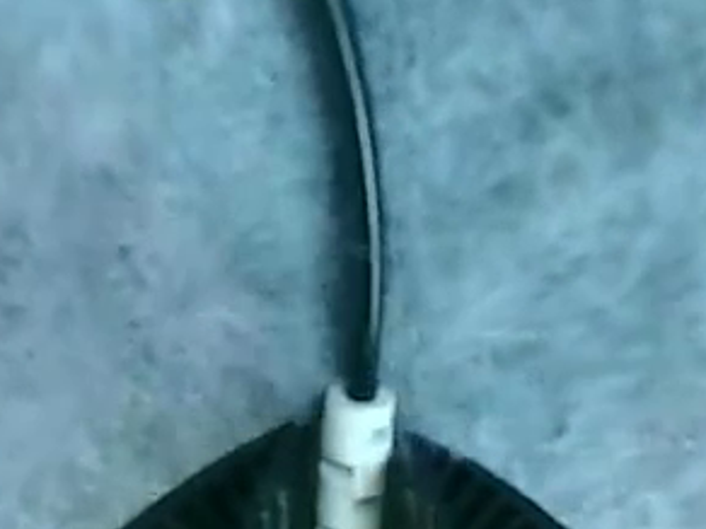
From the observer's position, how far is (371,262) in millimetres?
109

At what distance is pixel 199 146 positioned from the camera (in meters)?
0.106

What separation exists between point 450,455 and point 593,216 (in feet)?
0.100

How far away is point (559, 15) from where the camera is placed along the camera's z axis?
0.317 feet

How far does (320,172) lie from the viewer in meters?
0.106

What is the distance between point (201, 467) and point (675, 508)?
0.054 metres

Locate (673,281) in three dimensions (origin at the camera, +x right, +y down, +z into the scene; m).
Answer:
(0.032, 0.002, 0.108)

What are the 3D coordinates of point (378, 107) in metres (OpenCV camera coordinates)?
(0.002, -0.015, 0.102)

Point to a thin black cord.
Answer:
(361, 119)

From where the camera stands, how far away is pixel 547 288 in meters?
0.110

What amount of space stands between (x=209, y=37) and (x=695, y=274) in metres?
0.053

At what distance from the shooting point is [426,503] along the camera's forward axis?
0.364 feet

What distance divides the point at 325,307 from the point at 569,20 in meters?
0.039

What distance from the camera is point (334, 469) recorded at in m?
0.115

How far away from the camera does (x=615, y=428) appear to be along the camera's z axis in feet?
0.387
